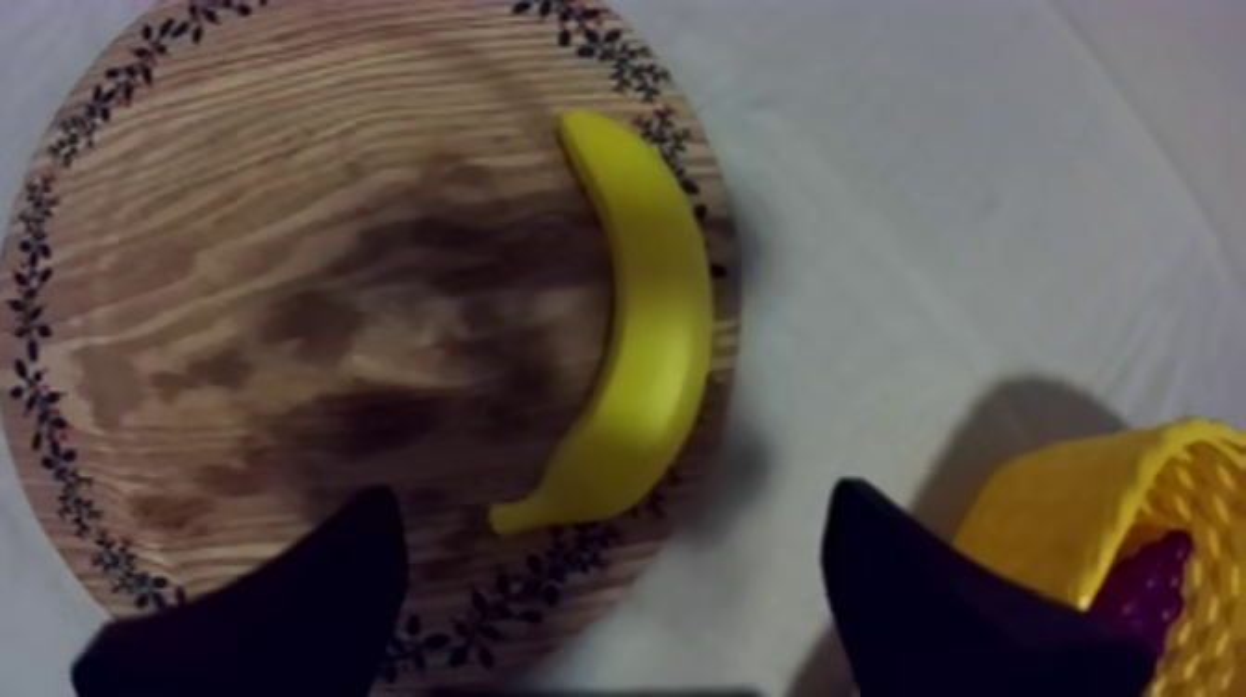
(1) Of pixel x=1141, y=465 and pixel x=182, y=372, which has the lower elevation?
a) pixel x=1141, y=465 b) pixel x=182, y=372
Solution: b
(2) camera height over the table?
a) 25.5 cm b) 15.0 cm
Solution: a
